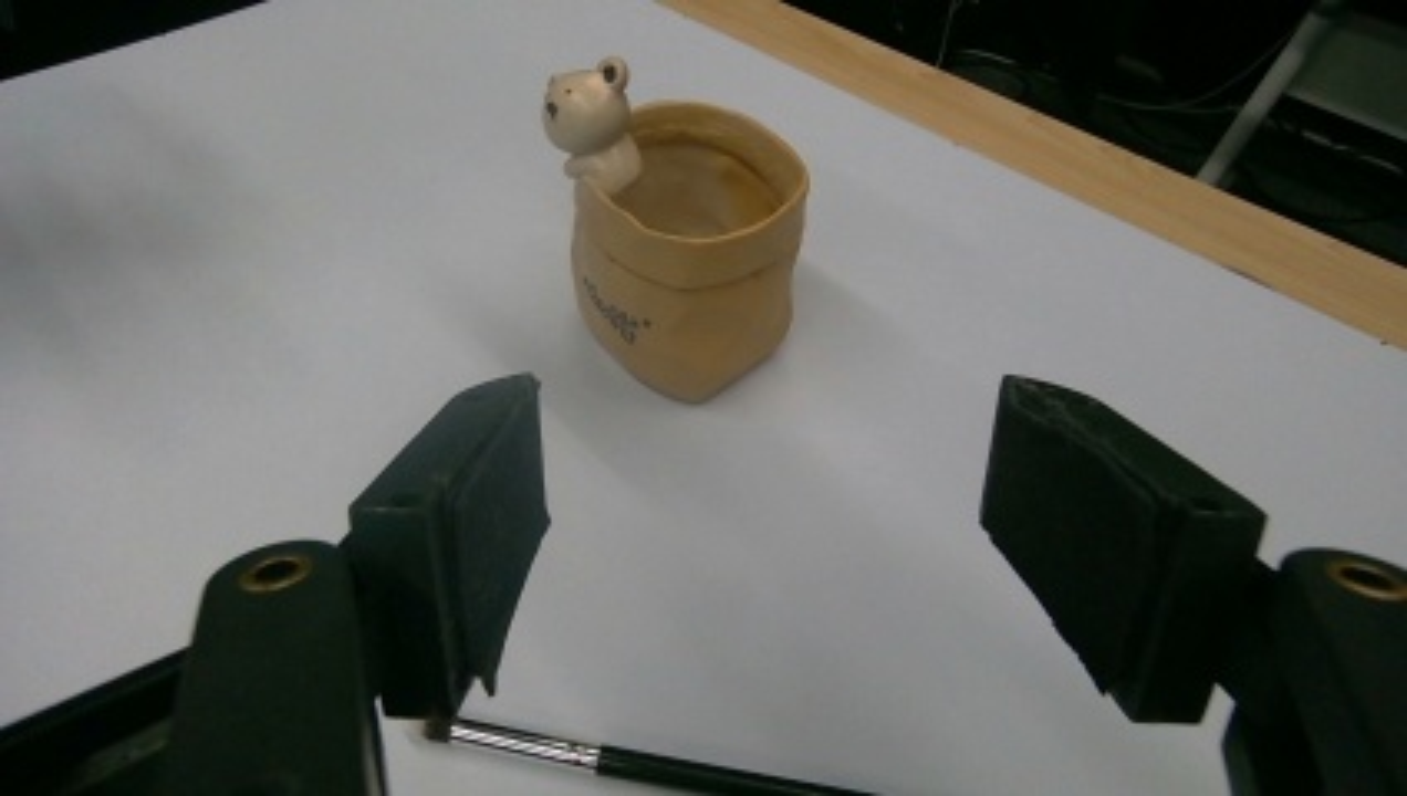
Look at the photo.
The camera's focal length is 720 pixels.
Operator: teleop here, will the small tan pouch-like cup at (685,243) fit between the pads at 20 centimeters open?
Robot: Yes
